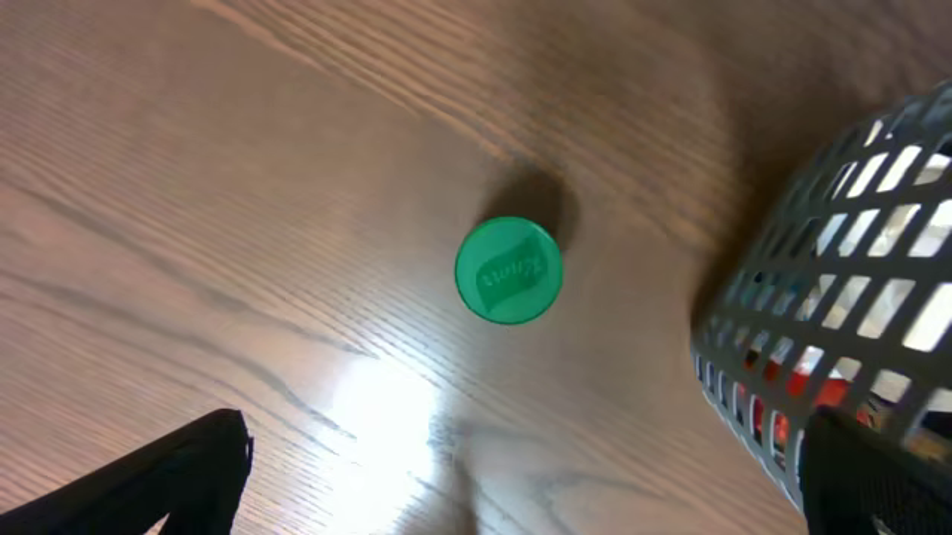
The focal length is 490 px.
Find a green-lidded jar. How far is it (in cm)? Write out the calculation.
Pixel: (510, 257)
Opposite edges: (455, 271), (561, 271)
Size in pixels = 561 - 455 = 106 px
Real size ≈ 6.4 cm
Depth = focal length · real size / size in pixels = 490 · 6.4 / 106 = 29.6 cm
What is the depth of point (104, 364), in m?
0.384
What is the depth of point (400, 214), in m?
0.374
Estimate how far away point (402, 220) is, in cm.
37.4
